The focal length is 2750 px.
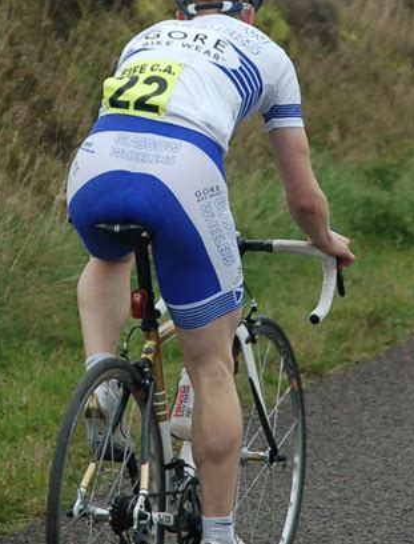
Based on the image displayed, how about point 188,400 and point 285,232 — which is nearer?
point 188,400

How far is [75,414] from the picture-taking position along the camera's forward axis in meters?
7.20

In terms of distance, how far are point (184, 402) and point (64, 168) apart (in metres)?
10.5

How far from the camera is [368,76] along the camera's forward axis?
31.3m

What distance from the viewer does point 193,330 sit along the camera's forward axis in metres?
7.82

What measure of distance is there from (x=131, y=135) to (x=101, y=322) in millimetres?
794

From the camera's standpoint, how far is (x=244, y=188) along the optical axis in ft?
68.5

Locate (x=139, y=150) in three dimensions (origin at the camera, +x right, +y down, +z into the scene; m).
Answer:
(-0.19, -0.33, 7.50)

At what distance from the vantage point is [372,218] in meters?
21.9

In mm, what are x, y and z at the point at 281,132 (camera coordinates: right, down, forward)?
(221, -412, 8143)

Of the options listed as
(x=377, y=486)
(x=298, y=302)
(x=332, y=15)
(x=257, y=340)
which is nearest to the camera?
(x=257, y=340)

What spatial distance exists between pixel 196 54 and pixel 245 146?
50.3 feet

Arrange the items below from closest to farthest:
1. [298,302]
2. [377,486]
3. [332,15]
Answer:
[377,486], [298,302], [332,15]

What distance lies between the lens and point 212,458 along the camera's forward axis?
7960 millimetres

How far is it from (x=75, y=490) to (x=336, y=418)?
16.7 ft

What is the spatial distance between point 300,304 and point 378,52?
16.7 m

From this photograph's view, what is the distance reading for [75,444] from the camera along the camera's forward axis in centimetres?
731

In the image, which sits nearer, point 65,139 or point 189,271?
point 189,271

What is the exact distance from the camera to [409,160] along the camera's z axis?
27.3 m

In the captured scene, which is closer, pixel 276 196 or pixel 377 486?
pixel 377 486

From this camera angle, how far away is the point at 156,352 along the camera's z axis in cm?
795

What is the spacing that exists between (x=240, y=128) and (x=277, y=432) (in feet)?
45.2

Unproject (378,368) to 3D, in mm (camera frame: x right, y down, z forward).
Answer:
(971, 546, 15536)
